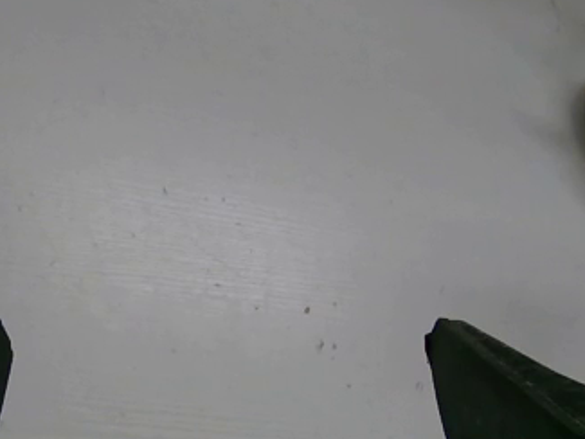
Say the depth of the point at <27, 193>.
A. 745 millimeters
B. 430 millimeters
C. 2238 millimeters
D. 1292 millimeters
B
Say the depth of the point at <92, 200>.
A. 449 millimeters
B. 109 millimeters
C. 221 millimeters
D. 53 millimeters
A
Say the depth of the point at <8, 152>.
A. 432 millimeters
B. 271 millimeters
A
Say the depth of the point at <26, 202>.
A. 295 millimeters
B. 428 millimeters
B
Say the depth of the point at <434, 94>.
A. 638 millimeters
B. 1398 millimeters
A
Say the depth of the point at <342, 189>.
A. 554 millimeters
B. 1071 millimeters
A
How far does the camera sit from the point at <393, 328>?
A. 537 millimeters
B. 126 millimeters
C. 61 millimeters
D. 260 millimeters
A
